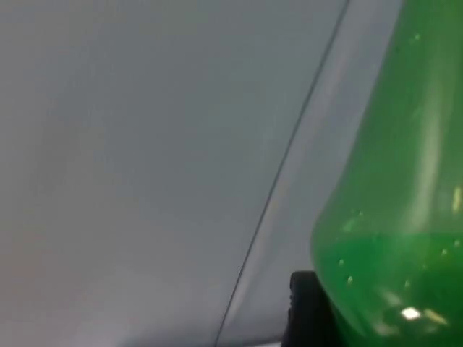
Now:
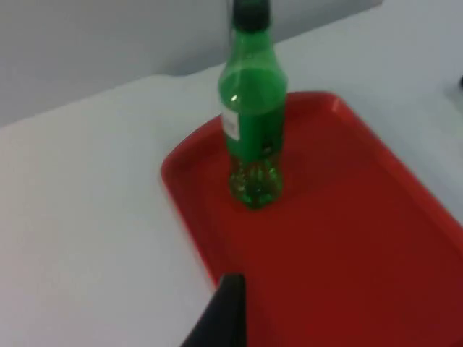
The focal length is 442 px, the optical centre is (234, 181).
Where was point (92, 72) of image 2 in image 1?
[47, 332]
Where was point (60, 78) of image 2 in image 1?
[3, 334]
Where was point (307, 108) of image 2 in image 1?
out of view
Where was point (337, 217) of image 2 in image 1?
out of view
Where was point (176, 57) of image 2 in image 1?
[159, 326]
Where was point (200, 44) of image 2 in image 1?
[192, 318]
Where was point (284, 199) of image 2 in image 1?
out of view
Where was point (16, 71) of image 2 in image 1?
out of view
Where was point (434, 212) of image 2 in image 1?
out of view
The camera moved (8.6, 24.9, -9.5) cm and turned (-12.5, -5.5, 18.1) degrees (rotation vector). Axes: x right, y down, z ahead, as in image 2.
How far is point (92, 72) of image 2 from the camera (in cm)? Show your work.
Match in image 1: (47, 332)
Lens distortion: small
Corrected for the turn = (47, 332) rotated by (12.5, 5.5, -18.1) degrees = (140, 268)
Parallax in y = 268 - 72 = 196 px
Pixels from centre = 268 - 181 = 87 px
Depth = (focal length × move down - pixels from centre × move ahead) / parallax = (442 × 24.9 - 87 × (-9.5)) / 196 = (11005.8 - (-826.5)) / 196 = 11832.3 / 196 = 60.4 cm
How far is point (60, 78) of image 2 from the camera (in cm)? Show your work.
Match in image 1: (3, 334)
Lens distortion: small
Corrected for the turn = (3, 334) rotated by (12.5, 5.5, -18.1) degrees = (104, 280)
Parallax in y = 280 - 78 = 202 px
Pixels from centre = 280 - 181 = 99 px
Depth = (focal length × move down - pixels from centre × move ahead) / parallax = (442 × 24.9 - 99 × (-9.5)) / 202 = (11005.8 - (-940.5)) / 202 = 11946.3 / 202 = 59.1 cm
